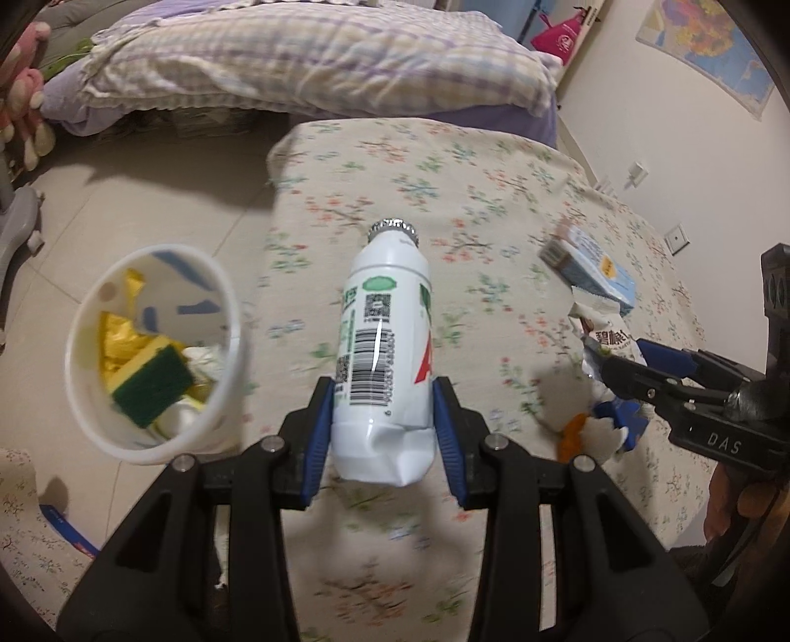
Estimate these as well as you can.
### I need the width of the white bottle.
That'd be about 3 cm.

